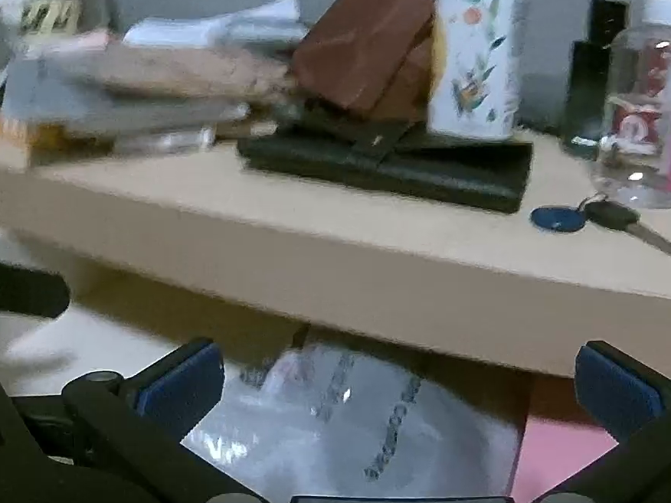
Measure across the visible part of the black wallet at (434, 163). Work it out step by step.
Physical size ≈ 15.2 cm
Edges: (269, 135), (527, 179)
Apparent size = √((527 - 269)² + (179 - 135)²) = 262 px
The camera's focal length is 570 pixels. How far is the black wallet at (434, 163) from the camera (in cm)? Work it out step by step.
Depth = focal length · physical size / apparent size = 570 · 15.2 / 262 = 33.1 cm
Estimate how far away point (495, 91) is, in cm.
37.3
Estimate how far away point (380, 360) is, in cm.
28.5
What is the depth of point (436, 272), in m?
0.241
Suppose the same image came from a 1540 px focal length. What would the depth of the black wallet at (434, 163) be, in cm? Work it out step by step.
Depth = focal length · physical size / apparent size = 1540 · 15.2 / 262 = 89.3 cm
